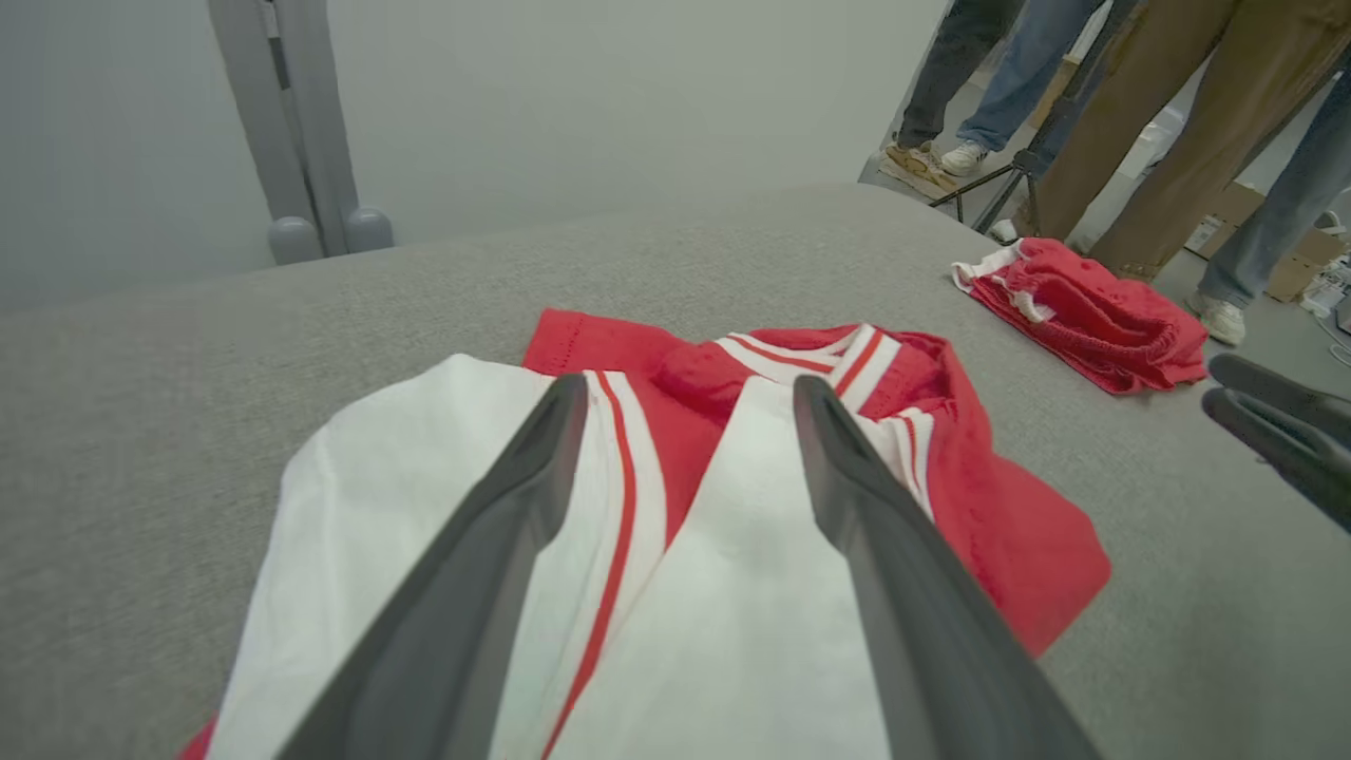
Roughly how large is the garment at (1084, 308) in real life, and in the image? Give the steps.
Real size ≈ 15.5 cm
Opposite edges: (1001, 250), (1189, 381)
Apparent size = √((1189 − 1001)² + (381 − 250)²) = 229 px
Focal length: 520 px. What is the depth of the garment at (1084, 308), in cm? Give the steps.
Distance from the camera = focal length × real size ÷ apparent size = 520 × 15.5 ÷ 229 = 35.2 cm
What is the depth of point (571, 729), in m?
0.103
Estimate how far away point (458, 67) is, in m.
0.477
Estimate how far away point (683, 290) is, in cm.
29.0
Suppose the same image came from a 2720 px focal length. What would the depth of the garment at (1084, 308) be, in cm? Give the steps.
Distance from the camera = focal length × real size ÷ apparent size = 2720 × 15.5 ÷ 229 = 184.1 cm
